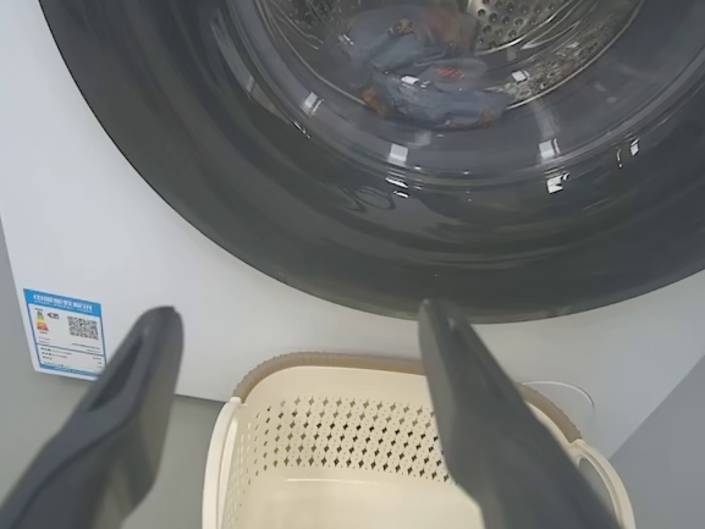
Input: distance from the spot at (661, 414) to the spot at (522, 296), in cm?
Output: 42.8 centimetres
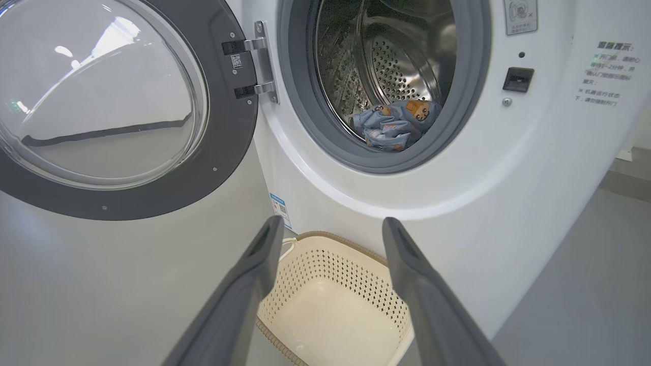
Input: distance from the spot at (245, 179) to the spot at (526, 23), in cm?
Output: 97.0 centimetres
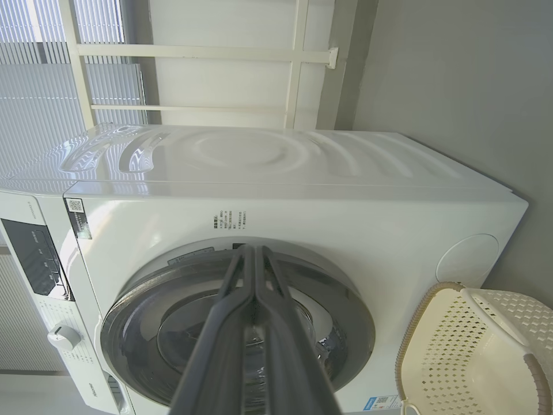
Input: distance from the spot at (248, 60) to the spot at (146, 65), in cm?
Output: 38.8 centimetres
